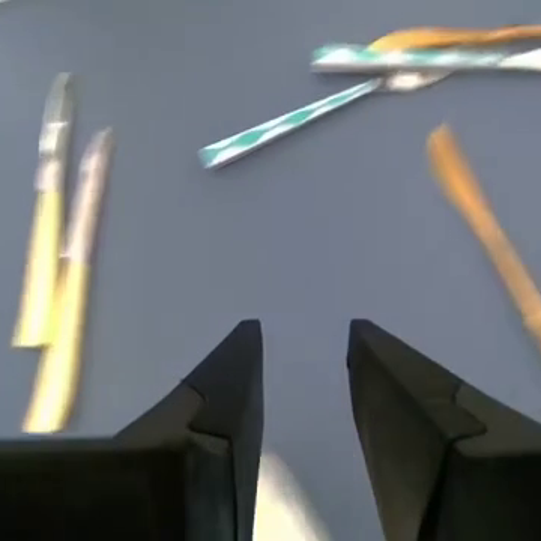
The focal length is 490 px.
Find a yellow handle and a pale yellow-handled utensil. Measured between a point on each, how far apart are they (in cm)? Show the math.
Yellow handle: pixel (32, 337), depth: about 32.7 cm
Pale yellow-handled utensil: pixel (57, 373), depth: about 31.7 cm
Gap in the image plane: about 3.1 cm
Depth gap = 32.7 - 31.7 = 1.0 cm
Straight-line distance = sqrt(gap in the image plane^2 + depth gap^2) = sqrt(3.1^2 + 1.0^2) = 3.3 cm
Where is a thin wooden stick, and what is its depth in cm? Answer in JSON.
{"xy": [456, 175], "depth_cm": 30.4}
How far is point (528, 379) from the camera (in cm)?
26.9
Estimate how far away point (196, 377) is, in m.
0.078
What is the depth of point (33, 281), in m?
0.338
